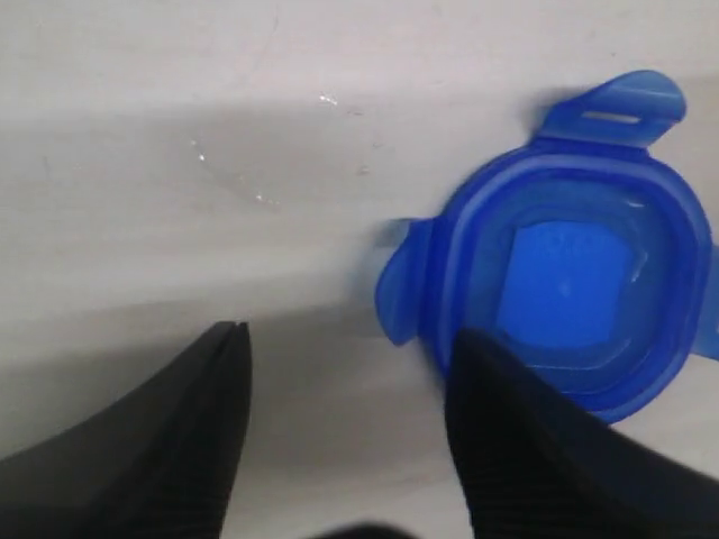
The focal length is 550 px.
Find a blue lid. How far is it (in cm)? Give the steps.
Location: (570, 249)
Endpoints: (497, 158), (656, 394)
Apparent size = √((656 − 497)² + (394 − 158)²) = 285 px
Actual size ≈ 8.5 cm
Depth = focal length × actual size ÷ apparent size = 550 × 8.5 ÷ 285 = 16.4 cm
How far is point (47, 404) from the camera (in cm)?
14.4
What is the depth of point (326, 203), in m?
0.147
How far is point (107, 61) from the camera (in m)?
0.134
